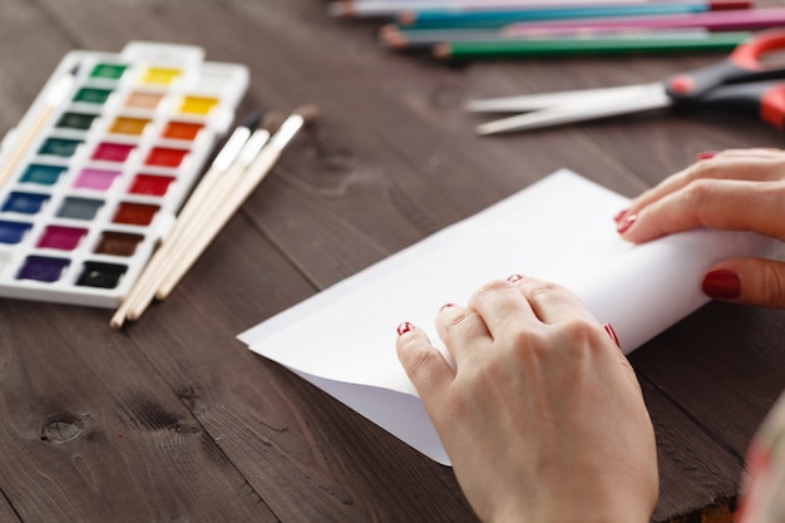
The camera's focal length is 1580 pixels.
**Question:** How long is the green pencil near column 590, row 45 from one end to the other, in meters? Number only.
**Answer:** 0.164

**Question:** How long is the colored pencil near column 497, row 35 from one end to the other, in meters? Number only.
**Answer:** 0.173

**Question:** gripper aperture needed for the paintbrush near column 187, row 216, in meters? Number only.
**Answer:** 0.006

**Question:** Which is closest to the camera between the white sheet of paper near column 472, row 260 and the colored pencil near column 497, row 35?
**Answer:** white sheet of paper

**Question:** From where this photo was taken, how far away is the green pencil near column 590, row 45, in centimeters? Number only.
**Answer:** 82.7

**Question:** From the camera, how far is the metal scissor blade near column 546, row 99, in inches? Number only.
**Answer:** 31.2

